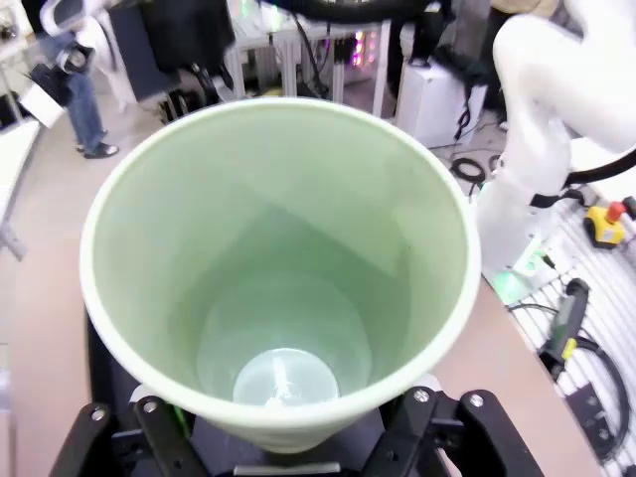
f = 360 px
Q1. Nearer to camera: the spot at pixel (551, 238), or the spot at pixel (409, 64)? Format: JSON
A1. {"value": "spot at pixel (551, 238)"}

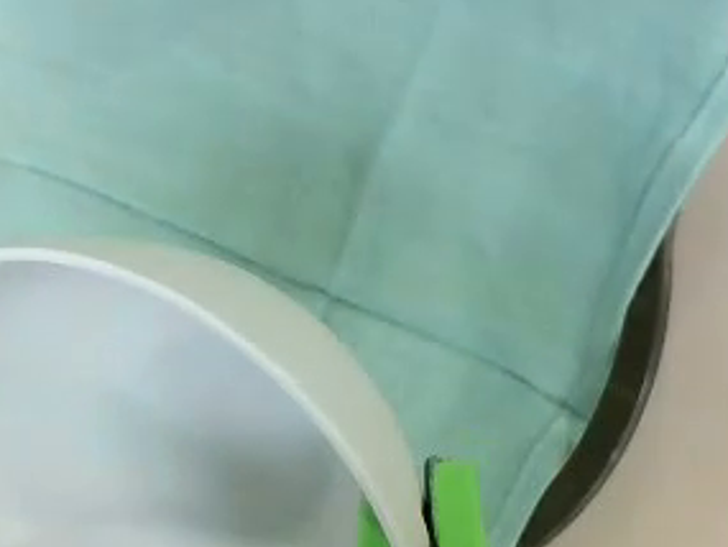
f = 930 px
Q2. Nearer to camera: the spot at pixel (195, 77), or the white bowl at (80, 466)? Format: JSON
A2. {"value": "white bowl at (80, 466)"}

